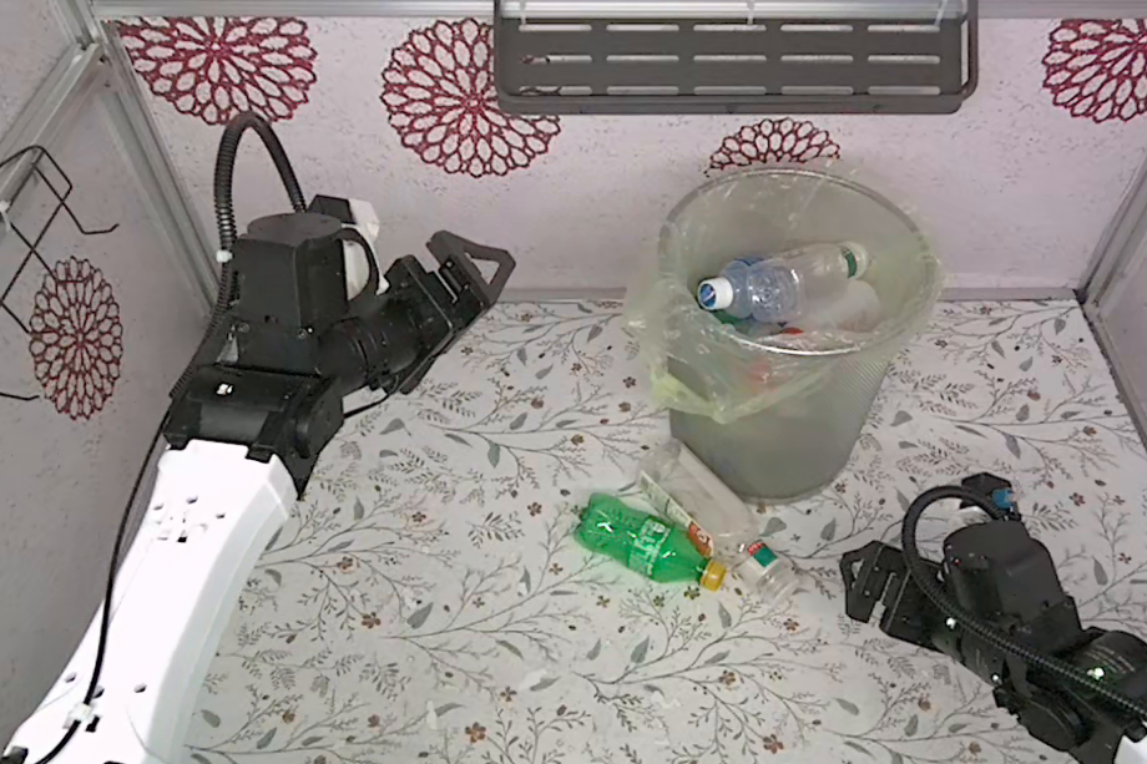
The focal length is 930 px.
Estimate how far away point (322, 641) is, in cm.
93.1
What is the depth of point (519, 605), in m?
0.95
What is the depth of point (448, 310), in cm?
65.4
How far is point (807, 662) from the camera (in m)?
0.92
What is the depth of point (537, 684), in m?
0.90
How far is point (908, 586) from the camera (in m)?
0.73
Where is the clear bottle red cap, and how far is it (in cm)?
(843, 309), 93.7 cm
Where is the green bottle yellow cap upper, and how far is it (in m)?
(661, 549), 0.931 m
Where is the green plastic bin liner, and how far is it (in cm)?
(702, 360), 85.8 cm
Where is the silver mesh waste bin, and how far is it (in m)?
(792, 414), 0.956 m
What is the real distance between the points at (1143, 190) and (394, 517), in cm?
97.7
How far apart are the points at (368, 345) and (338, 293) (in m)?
0.05
